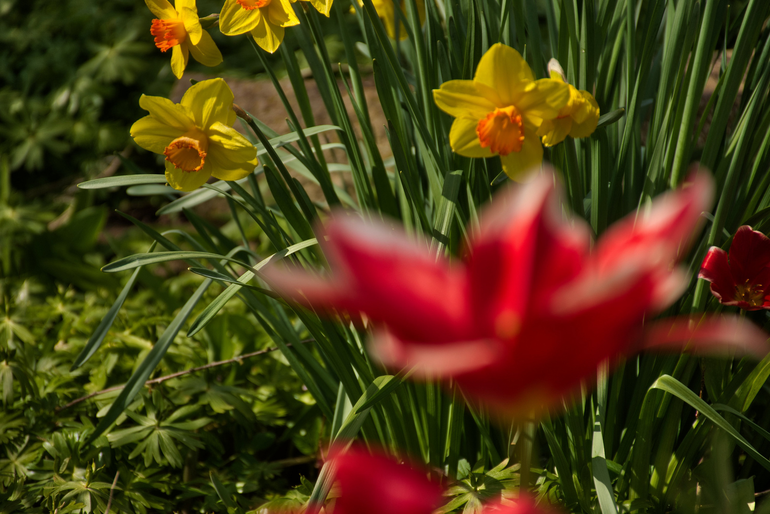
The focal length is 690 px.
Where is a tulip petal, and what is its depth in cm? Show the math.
Location: (389, 282)
Opposite edges: (268, 271), (469, 321)
Apparent size = √((469 − 268)² + (321 − 271)²) = 207 px
Actual size ≈ 5.2 cm
Distance from the camera = focal length × actual size ÷ apparent size = 690 × 5.2 ÷ 207 = 17.3 cm
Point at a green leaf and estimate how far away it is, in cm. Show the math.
Location: (148, 363)
Opposite edges: (92, 441), (209, 278)
Apparent size = √((209 − 92)² + (441 − 278)²) = 201 px
Actual size ≈ 12.6 cm
Distance from the camera = focal length × actual size ÷ apparent size = 690 × 12.6 ÷ 201 = 43.3 cm
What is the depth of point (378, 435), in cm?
45.9
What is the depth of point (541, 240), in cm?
17.5
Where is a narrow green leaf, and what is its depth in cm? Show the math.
Location: (123, 181)
Opposite edges: (78, 185), (165, 177)
Apparent size = √((165 − 78)² + (185 − 177)²) = 87 px
Actual size ≈ 5.3 cm
Distance from the camera = focal length × actual size ÷ apparent size = 690 × 5.3 ÷ 87 = 42.0 cm
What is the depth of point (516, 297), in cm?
17.4
